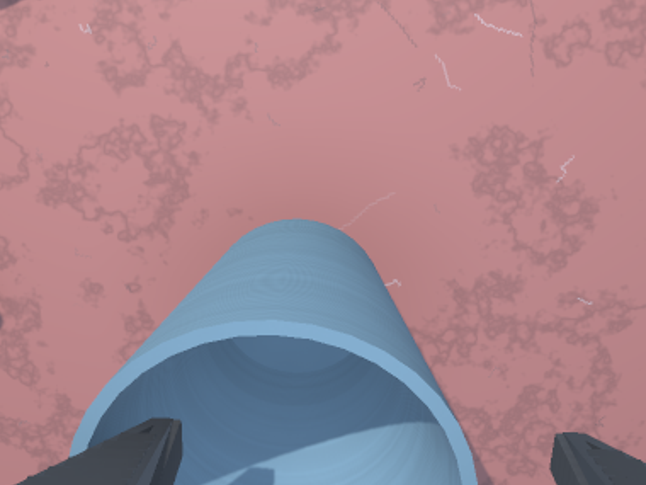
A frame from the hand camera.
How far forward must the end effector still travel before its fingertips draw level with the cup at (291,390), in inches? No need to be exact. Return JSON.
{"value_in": 3}

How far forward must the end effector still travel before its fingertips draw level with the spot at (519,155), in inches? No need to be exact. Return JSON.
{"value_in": 3}

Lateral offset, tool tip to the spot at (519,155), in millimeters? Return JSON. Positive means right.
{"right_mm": 51}

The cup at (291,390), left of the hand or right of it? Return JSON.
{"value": "left"}

